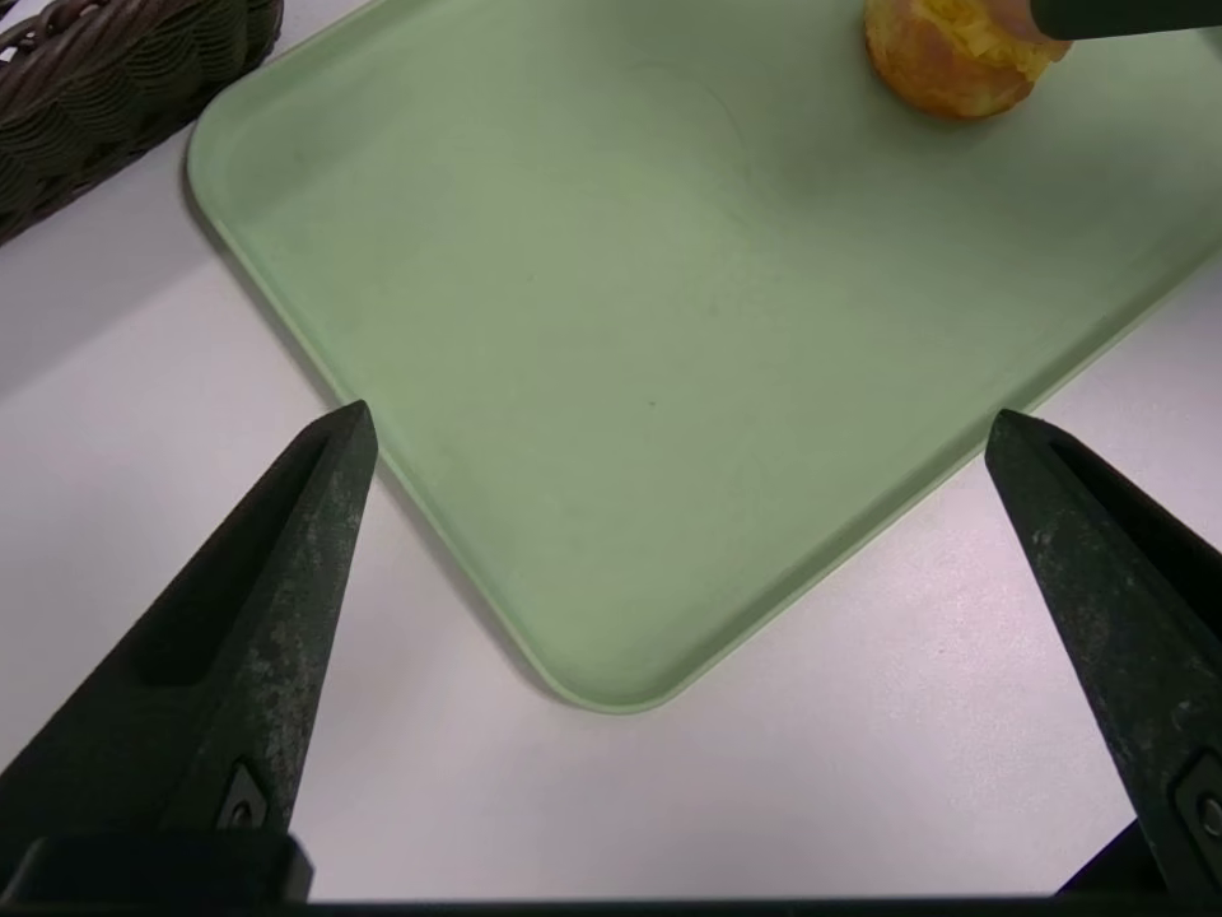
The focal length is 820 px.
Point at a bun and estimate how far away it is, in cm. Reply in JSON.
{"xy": [955, 65], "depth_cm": 29.4}
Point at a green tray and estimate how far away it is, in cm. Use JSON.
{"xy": [684, 288], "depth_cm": 31.0}
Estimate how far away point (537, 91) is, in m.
0.319
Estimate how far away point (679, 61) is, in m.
0.324
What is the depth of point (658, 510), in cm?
29.8
